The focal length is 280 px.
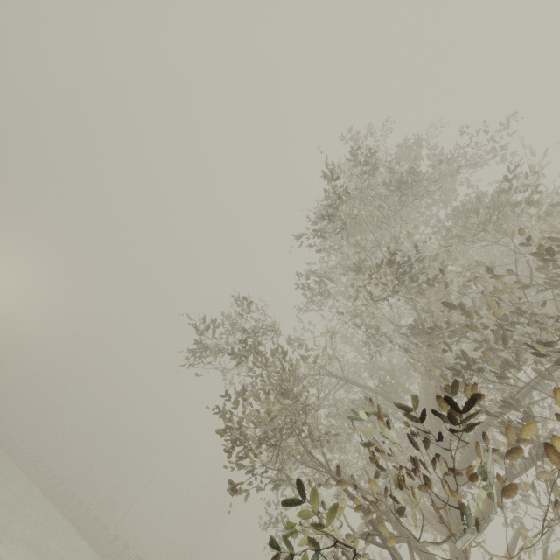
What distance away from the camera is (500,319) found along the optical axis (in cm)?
438

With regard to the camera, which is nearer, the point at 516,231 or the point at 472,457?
the point at 472,457

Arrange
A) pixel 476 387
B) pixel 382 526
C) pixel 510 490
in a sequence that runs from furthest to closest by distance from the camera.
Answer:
pixel 382 526
pixel 476 387
pixel 510 490

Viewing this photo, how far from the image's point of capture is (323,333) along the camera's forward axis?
9.34m

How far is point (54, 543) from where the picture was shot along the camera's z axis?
1925 centimetres

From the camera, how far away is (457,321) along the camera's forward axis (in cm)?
633

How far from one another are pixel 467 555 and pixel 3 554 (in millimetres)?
20210

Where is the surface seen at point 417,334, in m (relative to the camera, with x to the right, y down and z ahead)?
(2.93, 1.16, 5.95)

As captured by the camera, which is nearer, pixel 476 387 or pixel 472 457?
pixel 476 387

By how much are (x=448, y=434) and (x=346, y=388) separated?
15.4 feet

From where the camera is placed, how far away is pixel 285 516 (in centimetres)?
870

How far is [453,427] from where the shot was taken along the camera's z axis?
696 cm

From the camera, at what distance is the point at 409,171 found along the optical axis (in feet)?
21.9

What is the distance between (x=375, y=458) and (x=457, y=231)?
1005 cm

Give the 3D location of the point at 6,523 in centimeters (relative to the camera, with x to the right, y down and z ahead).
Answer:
(-1607, 1432, 1645)

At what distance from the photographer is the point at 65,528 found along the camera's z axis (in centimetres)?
2462

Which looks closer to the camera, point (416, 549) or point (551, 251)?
point (551, 251)

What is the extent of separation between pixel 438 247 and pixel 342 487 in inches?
207

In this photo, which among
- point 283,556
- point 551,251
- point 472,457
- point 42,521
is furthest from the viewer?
point 42,521
